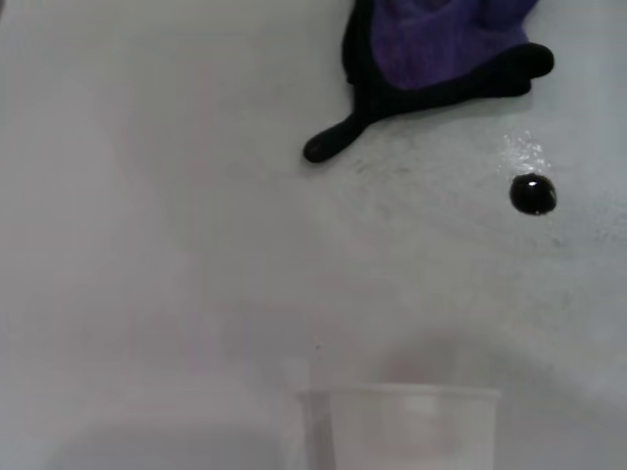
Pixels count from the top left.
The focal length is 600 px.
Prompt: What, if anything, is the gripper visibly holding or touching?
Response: The gripper is not visibly holding or touching anything.

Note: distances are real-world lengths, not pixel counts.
Prompt: Checking: how far is pixel (497, 256) from pixel (458, 272)? Reply in plain English.
Response: The segment joining pixel (497, 256) and pixel (458, 272) has a length of 0.023 m.

Prompt: How much distance lies between the spot at (436, 50) and the stain at (534, 194), point to point? Reply in plain English.
Response: The distance of the spot at (436, 50) from the stain at (534, 194) is about 0.103 m.

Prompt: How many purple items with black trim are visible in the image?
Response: One

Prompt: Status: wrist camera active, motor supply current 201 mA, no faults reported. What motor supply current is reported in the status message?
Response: 201 mA

Prompt: How far is pixel (70, 40) to pixel (332, 294)? Reply in plain English.
Response: The estimated distance from pixel (332, 294) to pixel (70, 40) is 0.248 m.

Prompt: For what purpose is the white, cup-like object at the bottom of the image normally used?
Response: It is normally used for holding liquids such as drinks.

